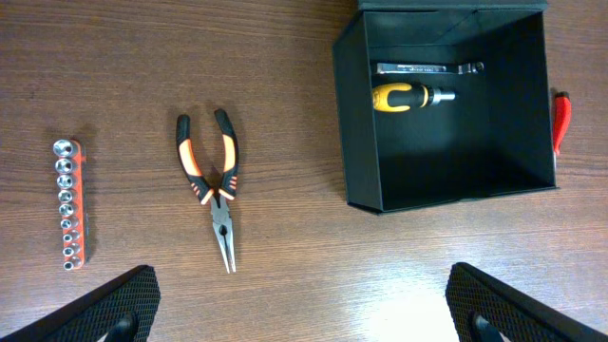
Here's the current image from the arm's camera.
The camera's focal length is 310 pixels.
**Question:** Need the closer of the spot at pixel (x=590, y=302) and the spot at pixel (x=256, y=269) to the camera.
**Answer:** the spot at pixel (x=256, y=269)

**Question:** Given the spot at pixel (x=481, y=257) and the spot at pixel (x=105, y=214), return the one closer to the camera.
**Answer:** the spot at pixel (x=105, y=214)

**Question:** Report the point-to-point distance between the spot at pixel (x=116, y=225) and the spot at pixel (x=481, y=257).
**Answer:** 419 mm

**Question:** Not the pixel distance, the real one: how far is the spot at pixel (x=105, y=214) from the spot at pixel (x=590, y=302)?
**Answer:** 614 mm

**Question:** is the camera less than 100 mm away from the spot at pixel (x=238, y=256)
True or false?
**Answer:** false

